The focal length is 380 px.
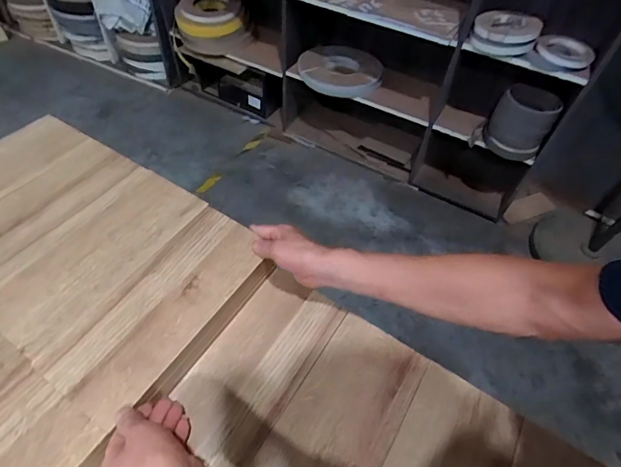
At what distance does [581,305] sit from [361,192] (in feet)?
5.360

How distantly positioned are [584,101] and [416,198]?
2.623ft

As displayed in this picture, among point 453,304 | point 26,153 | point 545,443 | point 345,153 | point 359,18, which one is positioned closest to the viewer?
point 453,304

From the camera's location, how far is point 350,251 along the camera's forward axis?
478 millimetres

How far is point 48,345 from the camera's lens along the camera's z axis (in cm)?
45.4

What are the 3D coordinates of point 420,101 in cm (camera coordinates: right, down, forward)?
(54.9, -65.9, 189.3)

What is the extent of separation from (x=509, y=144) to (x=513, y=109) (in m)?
0.144

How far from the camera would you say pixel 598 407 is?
56.60 inches

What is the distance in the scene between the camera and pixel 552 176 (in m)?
2.025

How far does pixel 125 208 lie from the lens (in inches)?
22.95

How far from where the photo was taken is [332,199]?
1.913 meters

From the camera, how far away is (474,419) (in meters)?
0.495

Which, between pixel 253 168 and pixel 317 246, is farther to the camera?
pixel 253 168

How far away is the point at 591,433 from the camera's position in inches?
55.29

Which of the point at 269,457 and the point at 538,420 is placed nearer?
the point at 269,457

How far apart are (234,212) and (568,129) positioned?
1450 millimetres

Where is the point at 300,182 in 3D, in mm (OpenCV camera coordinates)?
(-51, -270, 2022)

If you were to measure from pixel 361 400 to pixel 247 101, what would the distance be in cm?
222.5

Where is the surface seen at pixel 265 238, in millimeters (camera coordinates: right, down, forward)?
(-66, 8, 556)

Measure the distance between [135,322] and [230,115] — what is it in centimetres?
207.6

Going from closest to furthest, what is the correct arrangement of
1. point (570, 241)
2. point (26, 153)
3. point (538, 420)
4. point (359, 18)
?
1. point (26, 153)
2. point (538, 420)
3. point (359, 18)
4. point (570, 241)

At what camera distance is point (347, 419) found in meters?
0.483

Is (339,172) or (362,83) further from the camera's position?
(339,172)
